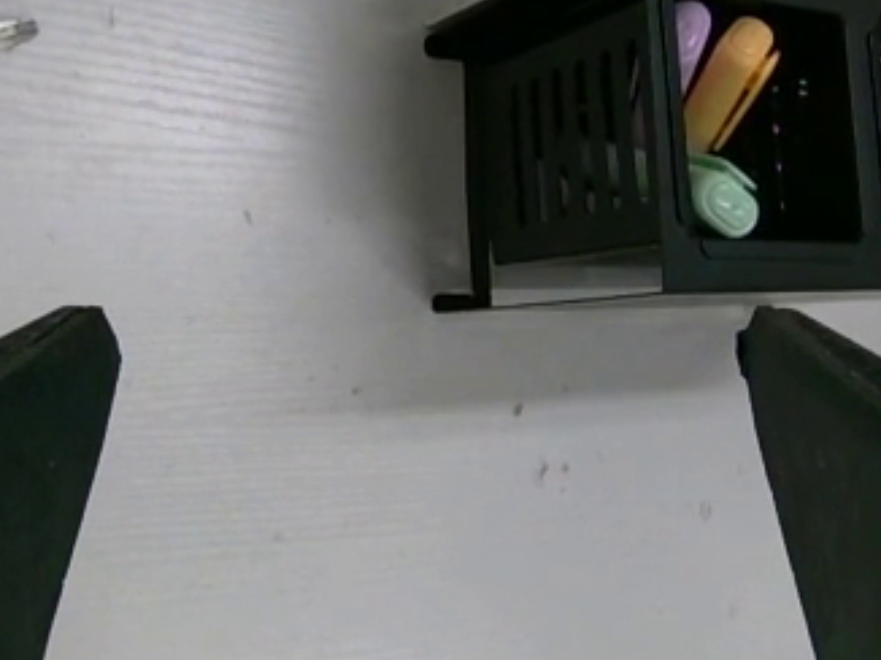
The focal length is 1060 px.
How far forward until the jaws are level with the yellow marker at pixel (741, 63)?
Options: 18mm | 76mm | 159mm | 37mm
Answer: 159mm
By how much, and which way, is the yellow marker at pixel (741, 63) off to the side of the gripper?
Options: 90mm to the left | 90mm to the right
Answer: 90mm to the right
